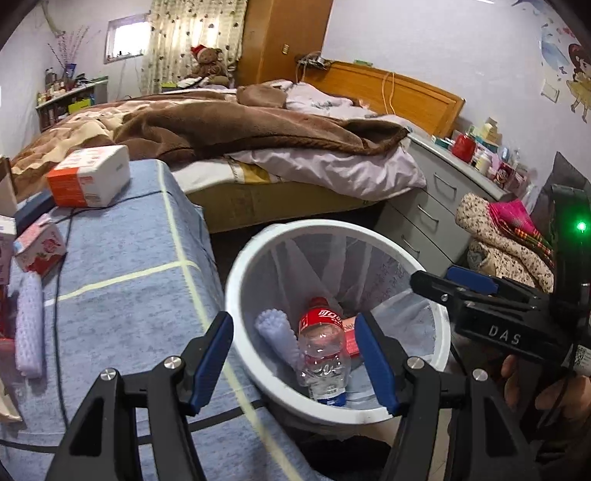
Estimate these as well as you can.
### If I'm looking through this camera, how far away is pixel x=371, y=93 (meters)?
1.212m.

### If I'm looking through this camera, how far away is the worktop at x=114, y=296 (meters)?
0.174m.

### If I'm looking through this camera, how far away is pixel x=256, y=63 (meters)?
1.598m.

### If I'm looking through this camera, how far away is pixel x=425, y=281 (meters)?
0.159m.

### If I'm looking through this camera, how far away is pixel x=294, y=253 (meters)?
0.304m.

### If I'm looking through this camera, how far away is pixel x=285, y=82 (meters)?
1.461m.

